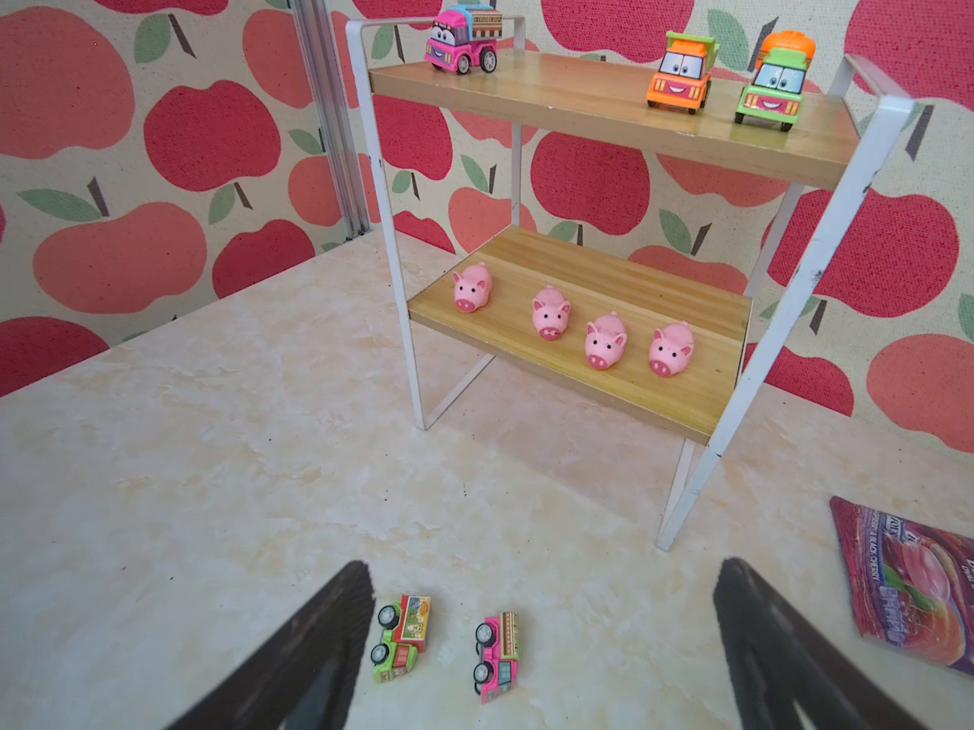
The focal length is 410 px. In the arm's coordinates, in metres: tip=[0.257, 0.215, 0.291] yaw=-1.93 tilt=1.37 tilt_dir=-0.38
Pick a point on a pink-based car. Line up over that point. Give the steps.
Pink-based car: at (495, 673)
Where the gripper would land: below the picture
Gap right in the picture ≈ -0.018 m
Gap up in the picture ≈ 0.050 m
Picture right, in the arm's axes = (cos(yaw), sin(yaw)) = (cos(-1.93), sin(-1.93)) = (-0.352, -0.936)
Picture up, in the arm's axes = (-sin(yaw), cos(yaw)) = (0.936, -0.352)
Move = gap right * picture right + gap up * picture up = -0.018 * (-0.352, -0.936) + 0.050 * (0.936, -0.352) = (0.053, -0.001) m
Target = tip + move = (0.257, 0.215) + (0.053, -0.001) = (0.310, 0.214) m
Length of the move = sqrt(0.053^2 + (-0.001)^2) = 0.053 m
Lined up before the move (within 0.02 m)? 0.053 >= 0.02, so no
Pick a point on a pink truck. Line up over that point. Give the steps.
Pink truck: at (467, 28)
Where the gripper would land: below the picture
Gap right in the picture ≈ -0.049 m
Gap up in the picture ≈ 0.282 m
Picture right, in the arm's axes = (cos(yaw), sin(yaw)) = (cos(-1.93), sin(-1.93)) = (-0.352, -0.936)
Picture up, in the arm's axes = (-sin(yaw), cos(yaw)) = (0.936, -0.352)
Move = gap right * picture right + gap up * picture up = -0.049 * (-0.352, -0.936) + 0.282 * (0.936, -0.352) = (0.281, -0.053) m
Target = tip + move = (0.257, 0.215) + (0.281, -0.053) = (0.538, 0.162) m
Length of the move = sqrt(0.281^2 + (-0.053)^2) = 0.286 m
Lined up before the move (within 0.02 m)? 0.286 >= 0.02, so no
